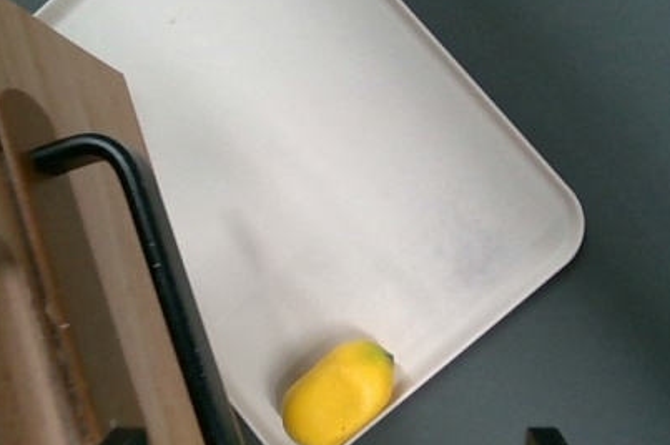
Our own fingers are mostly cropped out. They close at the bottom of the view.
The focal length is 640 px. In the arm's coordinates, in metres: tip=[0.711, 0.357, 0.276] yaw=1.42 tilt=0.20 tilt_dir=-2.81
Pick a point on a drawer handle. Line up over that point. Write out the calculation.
Drawer handle: pixel (68, 153)
Where the gripper would land: (399, 317)
Offset right in the picture: about -0.079 m
Offset up in the picture: about 0.076 m
Picture right, in the arm's axes = (cos(yaw), sin(yaw)) = (cos(1.42), sin(1.42)) = (0.150, 0.989)
Picture up, in the arm's axes = (-sin(yaw), cos(yaw)) = (-0.989, 0.150)
Move = offset right * picture right + offset up * picture up = -0.079 * (0.150, 0.989) + 0.076 * (-0.989, 0.150) = (-0.087, -0.067) m
Goal = tip + move = (0.711, 0.357) + (-0.087, -0.067) = (0.624, 0.290) m
Distance to move = sqrt((-0.087)^2 + (-0.067)^2) = 0.110 m
Lined up before the move (within 0.02 m)? 0.110 >= 0.02, so no
